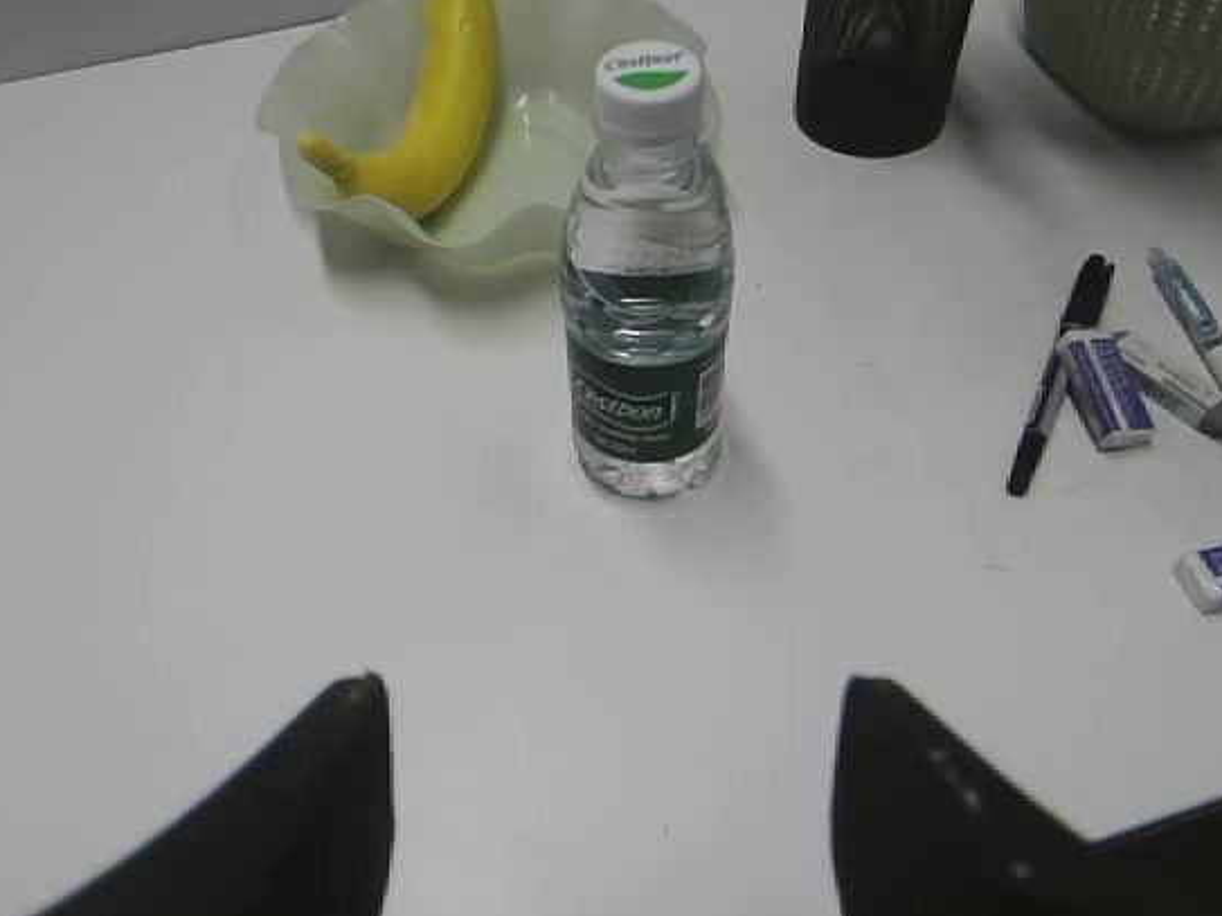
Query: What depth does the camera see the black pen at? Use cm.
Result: Approx. 48 centimetres.
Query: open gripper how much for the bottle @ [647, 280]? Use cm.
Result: Approx. 5 centimetres.
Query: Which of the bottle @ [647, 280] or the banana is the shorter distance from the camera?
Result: The bottle.
